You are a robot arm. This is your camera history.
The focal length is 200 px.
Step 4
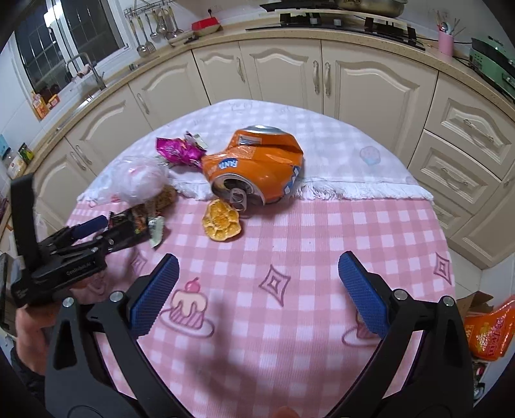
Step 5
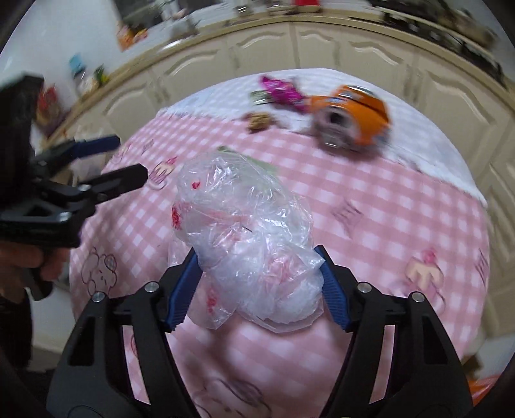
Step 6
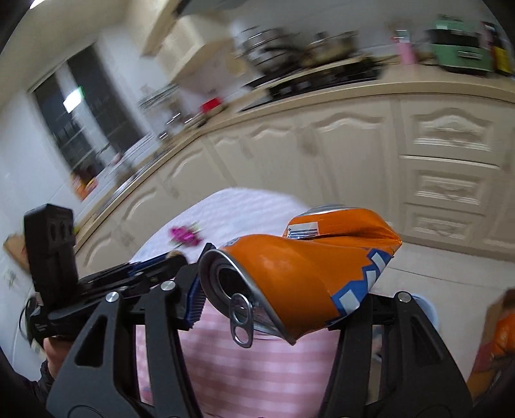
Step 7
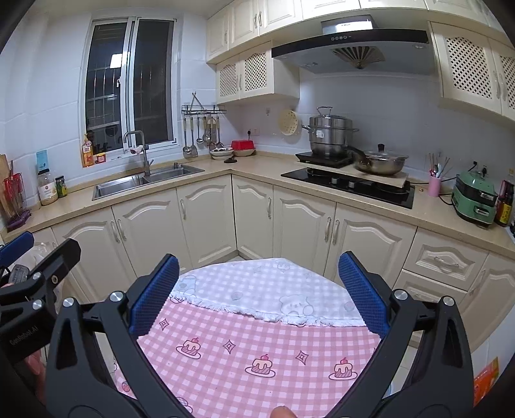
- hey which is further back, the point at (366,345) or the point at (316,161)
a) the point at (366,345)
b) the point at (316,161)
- b
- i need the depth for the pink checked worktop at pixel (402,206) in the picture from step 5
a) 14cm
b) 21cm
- a
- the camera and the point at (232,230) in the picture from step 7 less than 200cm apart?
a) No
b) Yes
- b
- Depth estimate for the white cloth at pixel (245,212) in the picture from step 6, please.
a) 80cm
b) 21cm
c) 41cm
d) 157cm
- c
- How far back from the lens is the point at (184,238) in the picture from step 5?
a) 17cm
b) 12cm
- b
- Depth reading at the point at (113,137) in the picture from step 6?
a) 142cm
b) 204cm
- a
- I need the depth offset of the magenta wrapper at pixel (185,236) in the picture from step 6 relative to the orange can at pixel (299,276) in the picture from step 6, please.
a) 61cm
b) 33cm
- b
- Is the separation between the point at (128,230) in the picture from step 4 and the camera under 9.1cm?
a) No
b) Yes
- a
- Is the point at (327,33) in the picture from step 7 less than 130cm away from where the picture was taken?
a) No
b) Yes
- b
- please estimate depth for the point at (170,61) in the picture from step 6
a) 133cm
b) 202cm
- a
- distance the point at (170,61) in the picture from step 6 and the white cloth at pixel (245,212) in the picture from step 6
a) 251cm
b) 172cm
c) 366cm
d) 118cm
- b
